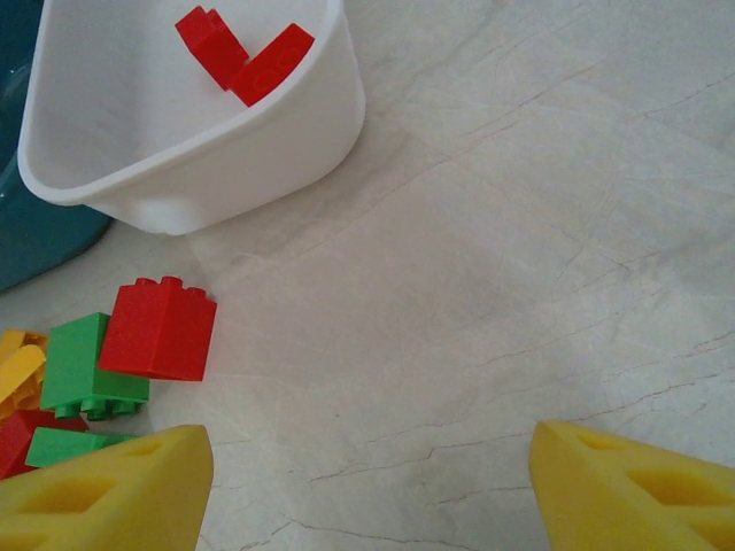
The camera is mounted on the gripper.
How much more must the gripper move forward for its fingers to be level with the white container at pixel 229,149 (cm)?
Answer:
Around 10.9 cm
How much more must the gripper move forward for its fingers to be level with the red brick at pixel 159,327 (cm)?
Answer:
Around 9.1 cm
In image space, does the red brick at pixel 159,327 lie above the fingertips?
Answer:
Yes
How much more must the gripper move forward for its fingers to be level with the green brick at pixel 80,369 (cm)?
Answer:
Around 9.1 cm
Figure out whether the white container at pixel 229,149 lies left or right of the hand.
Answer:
Left
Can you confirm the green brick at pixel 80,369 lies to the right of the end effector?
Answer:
No
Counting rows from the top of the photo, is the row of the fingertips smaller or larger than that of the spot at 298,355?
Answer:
Larger
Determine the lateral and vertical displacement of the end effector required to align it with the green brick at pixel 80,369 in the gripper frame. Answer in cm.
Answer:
12.6 cm to the left, 5.1 cm down
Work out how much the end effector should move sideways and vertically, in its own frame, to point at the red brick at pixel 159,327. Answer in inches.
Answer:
3.4 in to the left, 1.2 in down
